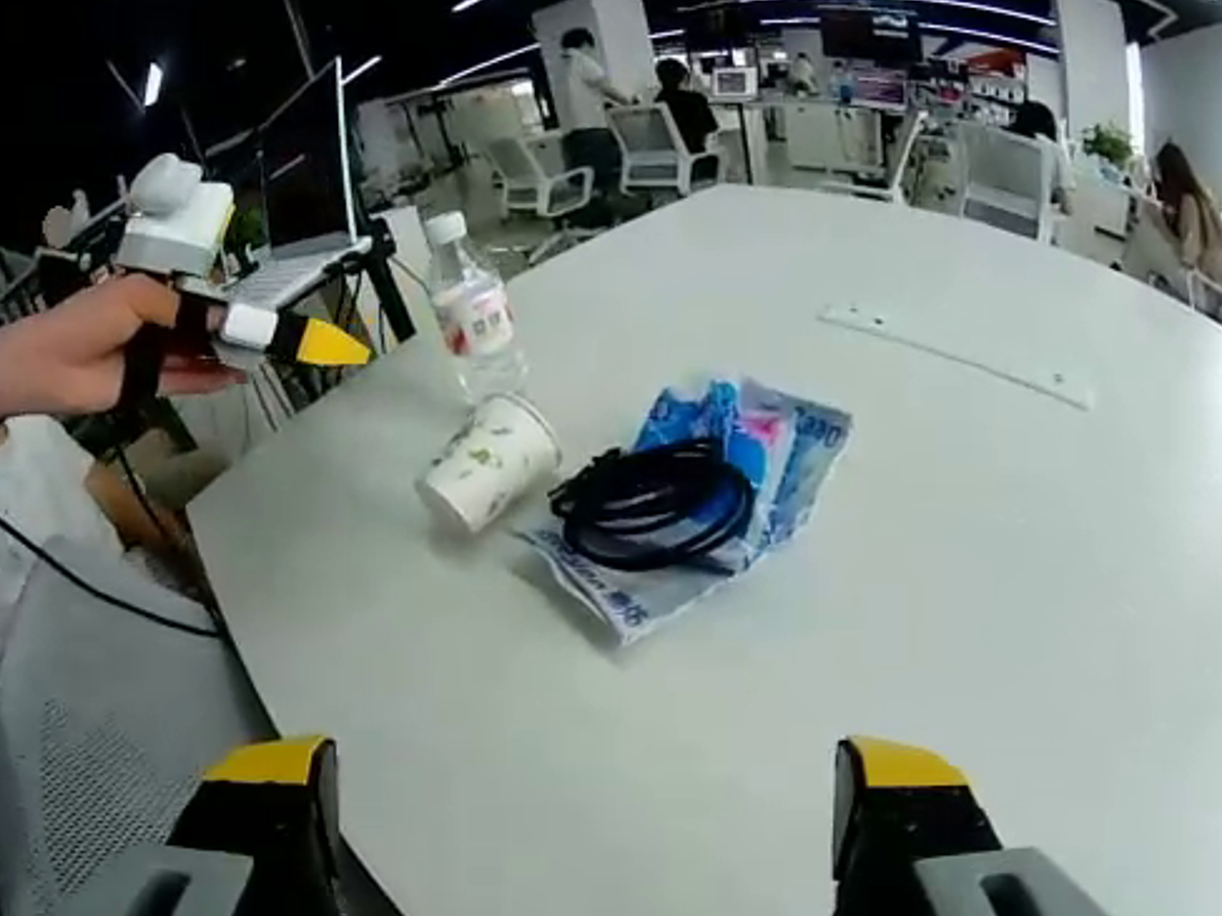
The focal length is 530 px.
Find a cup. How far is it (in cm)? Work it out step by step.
Location: (505, 450)
Edge pixels: (462, 432), (515, 498)
Apparent span = sqrt((515 - 462)^2 + (498 - 432)^2) = 85 px
Actual span ≈ 5.5 cm
Distance from the camera = focal length * actual span / apparent span = 530 * 5.5 / 85 = 34.3 cm
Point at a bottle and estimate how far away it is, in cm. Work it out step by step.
Location: (465, 284)
Edge pixels: (436, 317), (506, 294)
Apparent span = sqrt((506 - 436)^2 + (317 - 294)^2) = 74 px
Actual span ≈ 5.7 cm
Distance from the camera = focal length * actual span / apparent span = 530 * 5.7 / 74 = 40.8 cm
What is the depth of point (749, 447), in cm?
31.4
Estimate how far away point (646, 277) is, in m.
0.629
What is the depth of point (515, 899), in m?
0.182
